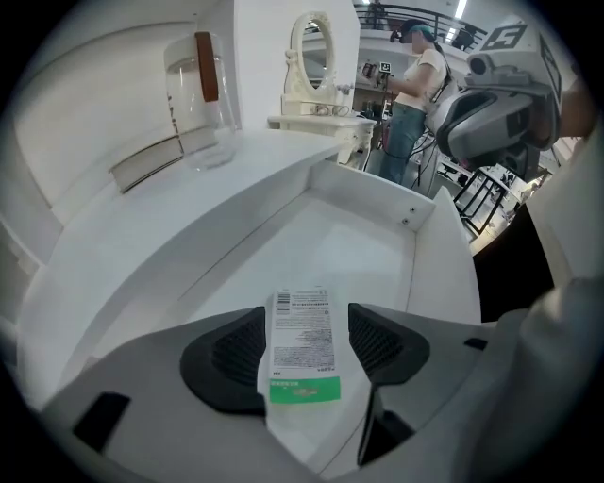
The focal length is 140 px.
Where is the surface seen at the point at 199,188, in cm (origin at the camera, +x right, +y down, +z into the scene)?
(-10.6, -5.3, 12.1)

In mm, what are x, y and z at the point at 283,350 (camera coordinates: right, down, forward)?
(-22, 118, 130)

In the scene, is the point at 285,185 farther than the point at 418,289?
Yes

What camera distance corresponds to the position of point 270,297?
0.181 metres

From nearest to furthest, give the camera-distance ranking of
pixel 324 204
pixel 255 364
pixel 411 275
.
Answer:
pixel 255 364
pixel 411 275
pixel 324 204

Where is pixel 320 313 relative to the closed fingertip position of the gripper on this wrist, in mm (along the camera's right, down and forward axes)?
(11, 33, 46)

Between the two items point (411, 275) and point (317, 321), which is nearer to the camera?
point (317, 321)

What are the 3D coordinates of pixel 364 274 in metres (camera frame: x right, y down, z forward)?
(0.094, 0.054, 0.207)

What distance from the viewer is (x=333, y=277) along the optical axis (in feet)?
0.669

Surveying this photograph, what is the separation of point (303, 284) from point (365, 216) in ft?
0.681

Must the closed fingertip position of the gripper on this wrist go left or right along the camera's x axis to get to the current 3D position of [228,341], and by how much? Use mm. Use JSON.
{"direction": "left", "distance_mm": 41}

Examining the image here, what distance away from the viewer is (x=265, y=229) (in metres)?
0.264

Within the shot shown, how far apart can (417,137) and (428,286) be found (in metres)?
1.122

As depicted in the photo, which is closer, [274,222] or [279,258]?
[279,258]

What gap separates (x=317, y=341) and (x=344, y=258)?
132 mm

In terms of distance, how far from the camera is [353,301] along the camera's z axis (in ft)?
0.592

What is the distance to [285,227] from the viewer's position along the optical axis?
26.9cm

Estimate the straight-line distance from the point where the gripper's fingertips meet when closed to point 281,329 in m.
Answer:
0.066

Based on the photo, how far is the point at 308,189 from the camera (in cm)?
36.4

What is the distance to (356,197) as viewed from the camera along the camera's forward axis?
0.310 meters

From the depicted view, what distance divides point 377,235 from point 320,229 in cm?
11.4

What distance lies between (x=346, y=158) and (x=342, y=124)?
0.942 ft

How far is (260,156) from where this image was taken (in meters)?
0.178

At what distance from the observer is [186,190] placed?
4.74 inches

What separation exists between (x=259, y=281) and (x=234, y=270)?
0.045 metres

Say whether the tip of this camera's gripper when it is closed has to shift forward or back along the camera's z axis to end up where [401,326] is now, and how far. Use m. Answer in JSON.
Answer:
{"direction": "back", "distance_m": 0.060}

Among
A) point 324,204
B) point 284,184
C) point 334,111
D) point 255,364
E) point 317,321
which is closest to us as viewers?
point 255,364
